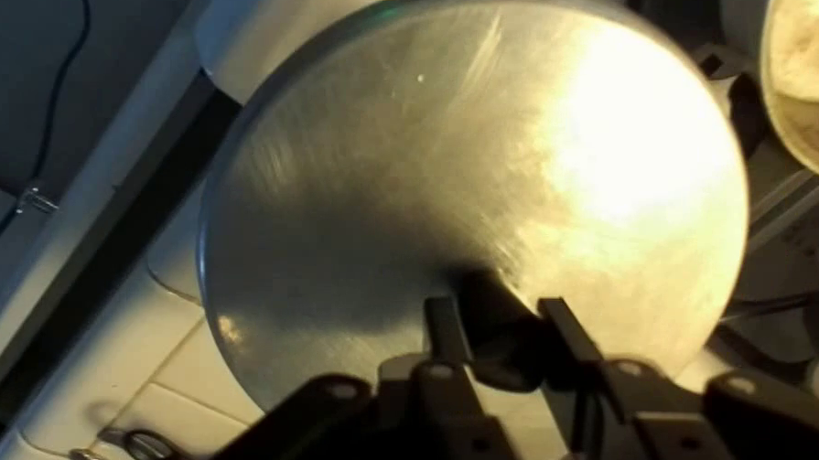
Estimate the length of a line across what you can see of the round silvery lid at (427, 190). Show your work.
Actual span ≈ 14.1 cm
Edges: (202, 209), (742, 164)
Span in the image = √((742 − 202)² + (209 − 164)²) = 542 px
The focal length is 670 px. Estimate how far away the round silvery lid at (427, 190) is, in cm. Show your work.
Distance from the camera = focal length × actual span ÷ span in the image = 670 × 14.1 ÷ 542 = 17.4 cm
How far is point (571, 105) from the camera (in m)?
0.164
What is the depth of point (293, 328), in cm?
19.0
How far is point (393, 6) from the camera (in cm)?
15.6
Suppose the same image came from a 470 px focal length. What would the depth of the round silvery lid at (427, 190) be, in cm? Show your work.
Distance from the camera = focal length × actual span ÷ span in the image = 470 × 14.1 ÷ 542 = 12.2 cm
